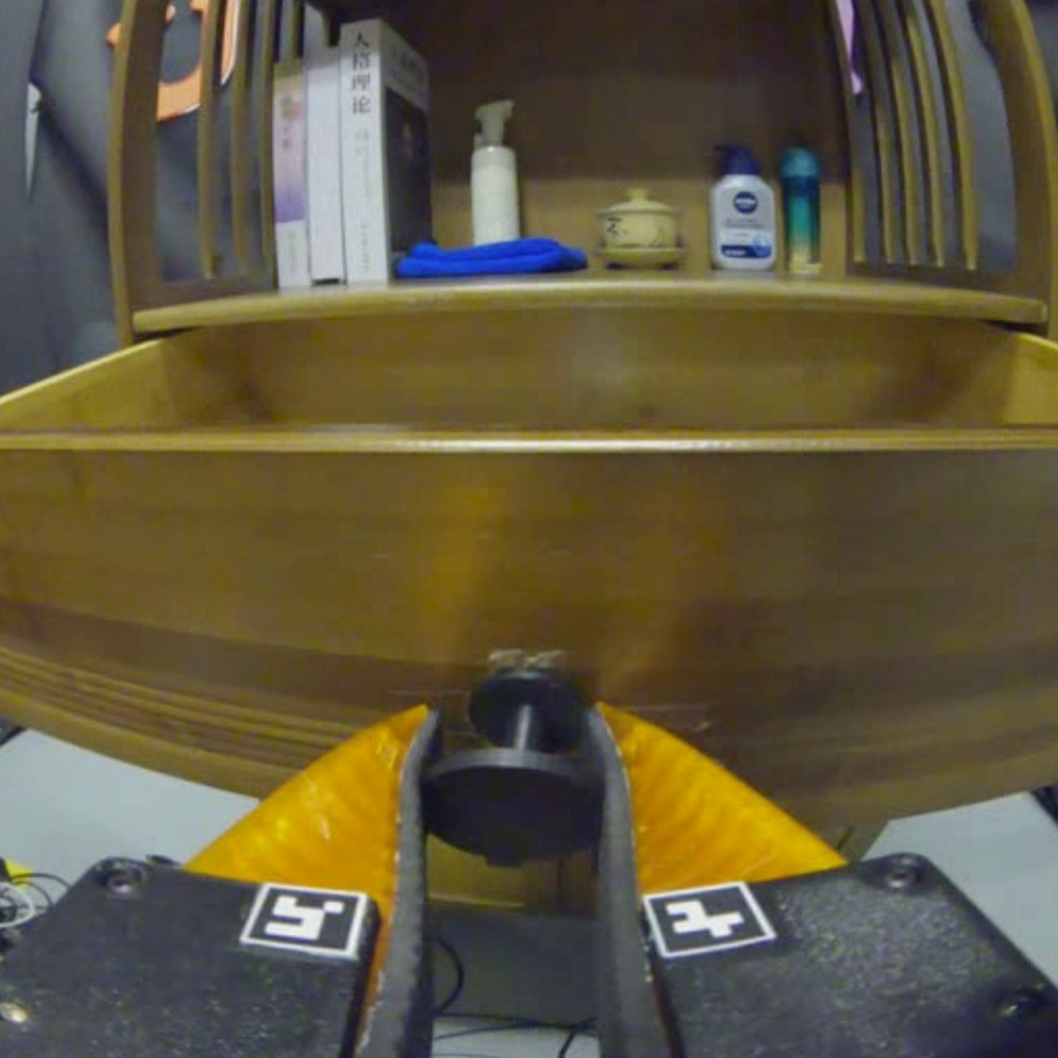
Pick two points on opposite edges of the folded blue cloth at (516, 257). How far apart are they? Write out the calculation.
True size ≈ 16.3 cm
Edge pixels: (395, 262), (584, 255)
Size in the image = √((584 - 395)² + (262 - 255)²) = 189 px
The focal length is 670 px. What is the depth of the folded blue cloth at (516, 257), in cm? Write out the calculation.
Distance = focal length · true size / size in the image = 670 · 16.3 / 189 = 57.8 cm
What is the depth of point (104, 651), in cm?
18.0
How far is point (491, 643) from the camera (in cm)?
15.7
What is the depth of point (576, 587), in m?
0.150
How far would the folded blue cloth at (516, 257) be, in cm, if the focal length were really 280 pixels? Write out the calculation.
Distance = focal length · true size / size in the image = 280 · 16.3 / 189 = 24.1 cm
